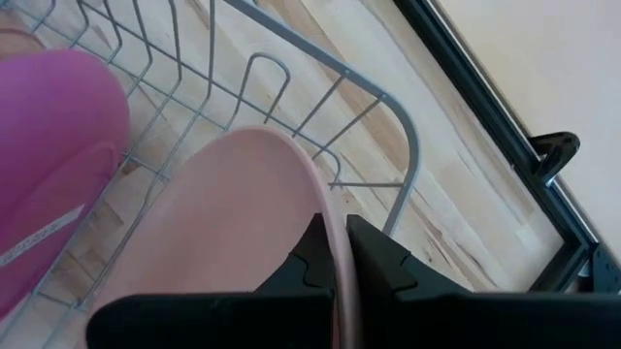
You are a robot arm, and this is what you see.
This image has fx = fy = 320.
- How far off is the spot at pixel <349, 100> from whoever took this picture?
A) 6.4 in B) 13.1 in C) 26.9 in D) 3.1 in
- B
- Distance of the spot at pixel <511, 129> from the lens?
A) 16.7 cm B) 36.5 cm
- B
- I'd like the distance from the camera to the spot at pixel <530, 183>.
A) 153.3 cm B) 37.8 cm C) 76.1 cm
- B
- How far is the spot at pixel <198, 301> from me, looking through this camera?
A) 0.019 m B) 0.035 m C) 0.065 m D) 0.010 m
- B
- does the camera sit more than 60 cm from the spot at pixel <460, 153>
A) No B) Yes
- A
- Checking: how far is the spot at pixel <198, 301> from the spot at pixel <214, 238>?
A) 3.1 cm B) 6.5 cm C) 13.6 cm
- C
